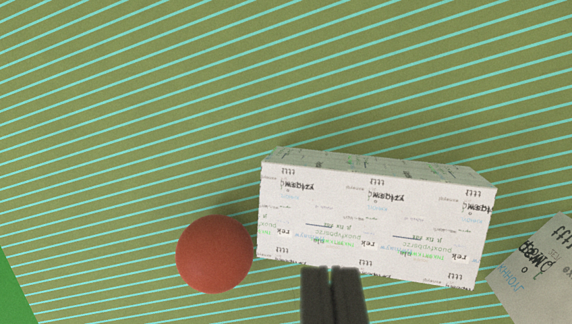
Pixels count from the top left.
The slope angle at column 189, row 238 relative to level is 51°.
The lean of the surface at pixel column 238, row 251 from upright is 28°.
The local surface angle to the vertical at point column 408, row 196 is 90°.
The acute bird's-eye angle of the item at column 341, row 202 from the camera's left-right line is 4°.
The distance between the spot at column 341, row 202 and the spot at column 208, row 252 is 10.9 centimetres.
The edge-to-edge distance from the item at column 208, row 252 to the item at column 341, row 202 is 1.2 centimetres.
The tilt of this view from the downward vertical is 17°.
